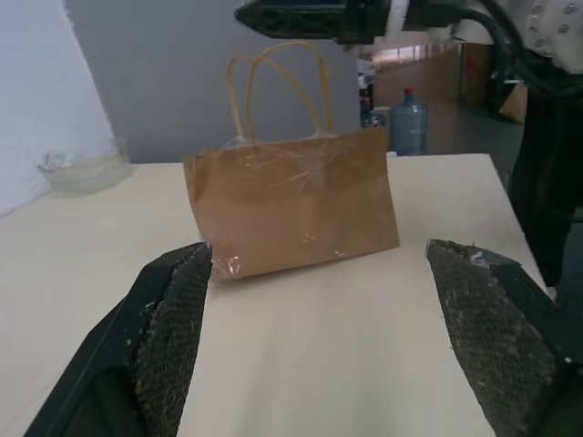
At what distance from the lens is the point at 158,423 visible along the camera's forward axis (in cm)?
6.4

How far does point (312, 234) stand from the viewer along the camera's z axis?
0.348m

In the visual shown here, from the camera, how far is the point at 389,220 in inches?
14.12

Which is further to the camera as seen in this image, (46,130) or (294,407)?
(46,130)

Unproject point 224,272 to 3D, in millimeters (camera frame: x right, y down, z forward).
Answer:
(-63, 49, 340)

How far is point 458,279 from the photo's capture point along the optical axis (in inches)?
3.32

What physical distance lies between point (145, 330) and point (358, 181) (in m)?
0.301

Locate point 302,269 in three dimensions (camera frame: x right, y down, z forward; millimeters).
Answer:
(11, 49, 362)

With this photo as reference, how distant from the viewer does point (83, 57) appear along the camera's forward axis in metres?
0.749

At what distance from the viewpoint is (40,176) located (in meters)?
0.683

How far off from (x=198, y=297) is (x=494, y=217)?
0.394 meters

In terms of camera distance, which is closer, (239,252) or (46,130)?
(239,252)

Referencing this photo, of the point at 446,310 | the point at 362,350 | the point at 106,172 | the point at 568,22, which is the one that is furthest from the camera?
the point at 106,172

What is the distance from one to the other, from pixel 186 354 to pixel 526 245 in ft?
1.205

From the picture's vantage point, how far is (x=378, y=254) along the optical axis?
364 millimetres

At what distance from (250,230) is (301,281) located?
6.9 cm

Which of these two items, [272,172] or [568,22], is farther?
[272,172]

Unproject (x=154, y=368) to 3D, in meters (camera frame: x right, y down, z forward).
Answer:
(-0.024, 0.026, 0.063)

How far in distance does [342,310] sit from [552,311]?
252 millimetres

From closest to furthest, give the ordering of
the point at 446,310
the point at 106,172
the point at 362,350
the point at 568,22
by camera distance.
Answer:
the point at 446,310 < the point at 568,22 < the point at 362,350 < the point at 106,172

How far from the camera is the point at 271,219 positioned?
1.116 feet

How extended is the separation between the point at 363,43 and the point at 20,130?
0.683 meters

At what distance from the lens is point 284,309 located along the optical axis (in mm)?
319
